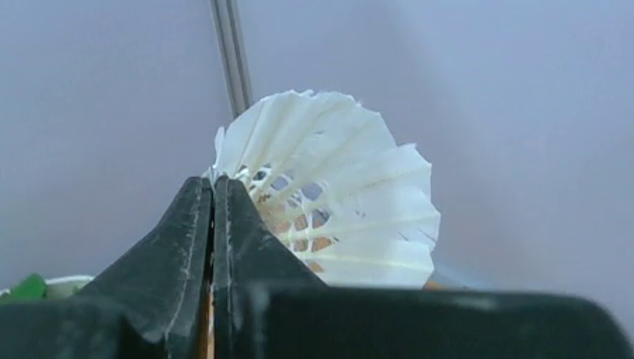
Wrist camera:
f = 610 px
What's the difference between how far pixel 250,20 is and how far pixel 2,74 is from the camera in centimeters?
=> 20.9
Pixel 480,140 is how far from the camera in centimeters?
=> 75.6
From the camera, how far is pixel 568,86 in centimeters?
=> 64.9
